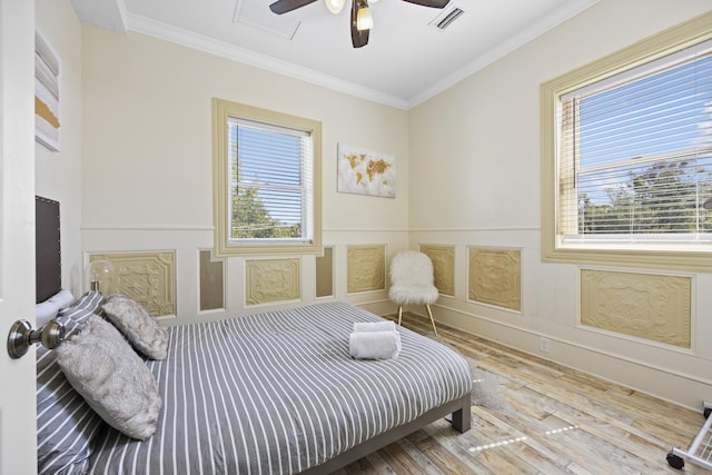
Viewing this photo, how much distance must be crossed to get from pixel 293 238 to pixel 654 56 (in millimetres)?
3366

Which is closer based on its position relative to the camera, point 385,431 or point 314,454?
point 314,454

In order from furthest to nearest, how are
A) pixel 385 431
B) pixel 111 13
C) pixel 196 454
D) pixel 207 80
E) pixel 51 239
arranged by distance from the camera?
pixel 207 80
pixel 111 13
pixel 51 239
pixel 385 431
pixel 196 454

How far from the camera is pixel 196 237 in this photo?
109 inches

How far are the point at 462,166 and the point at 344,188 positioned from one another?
141 cm

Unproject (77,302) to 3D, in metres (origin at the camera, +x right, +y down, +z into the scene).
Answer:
(-1.54, 0.36, 1.60)

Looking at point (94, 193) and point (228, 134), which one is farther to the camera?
point (228, 134)

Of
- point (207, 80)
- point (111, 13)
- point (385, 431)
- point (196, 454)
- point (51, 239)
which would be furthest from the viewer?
point (207, 80)

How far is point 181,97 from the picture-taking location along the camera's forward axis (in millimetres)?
2697

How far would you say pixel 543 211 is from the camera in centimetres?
261

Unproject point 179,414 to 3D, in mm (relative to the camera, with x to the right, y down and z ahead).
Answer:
(-694, 696, 1141)

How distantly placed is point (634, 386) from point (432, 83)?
3531 mm

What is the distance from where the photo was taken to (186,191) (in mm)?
2719

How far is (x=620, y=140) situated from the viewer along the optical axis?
7.30 ft

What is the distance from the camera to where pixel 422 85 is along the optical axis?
12.0 feet

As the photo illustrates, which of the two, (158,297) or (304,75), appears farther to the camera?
(304,75)

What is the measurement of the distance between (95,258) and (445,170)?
359cm

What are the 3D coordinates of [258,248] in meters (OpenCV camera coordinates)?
(-1.03, 0.12, 3.06)

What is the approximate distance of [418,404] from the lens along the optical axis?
55.7 inches

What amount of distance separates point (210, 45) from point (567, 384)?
13.9ft

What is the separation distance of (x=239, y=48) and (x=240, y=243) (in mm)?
1955

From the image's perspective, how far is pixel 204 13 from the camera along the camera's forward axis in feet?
8.04

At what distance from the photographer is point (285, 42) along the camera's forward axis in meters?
2.82
